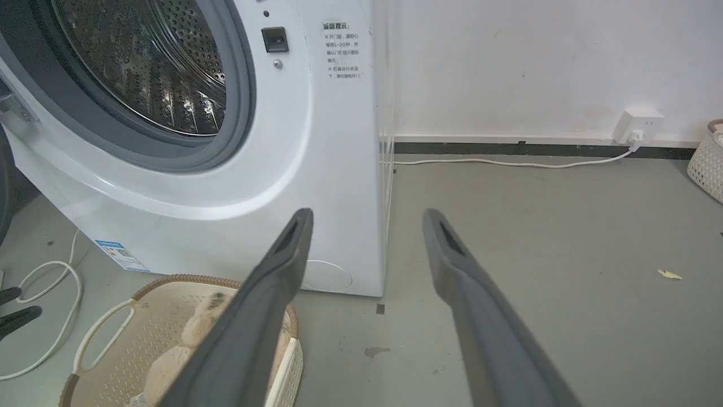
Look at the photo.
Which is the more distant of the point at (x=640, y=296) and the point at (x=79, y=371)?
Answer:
point at (x=640, y=296)
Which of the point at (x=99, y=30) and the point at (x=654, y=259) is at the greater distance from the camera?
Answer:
point at (x=654, y=259)
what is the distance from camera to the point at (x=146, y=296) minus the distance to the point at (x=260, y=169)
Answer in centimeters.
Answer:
7.3
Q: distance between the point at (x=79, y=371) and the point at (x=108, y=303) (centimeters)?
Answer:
30.9
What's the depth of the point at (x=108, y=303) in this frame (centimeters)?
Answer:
60.2
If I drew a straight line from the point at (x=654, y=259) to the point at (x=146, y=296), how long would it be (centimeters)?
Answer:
100.3
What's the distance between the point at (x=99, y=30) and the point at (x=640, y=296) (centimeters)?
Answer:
105.8
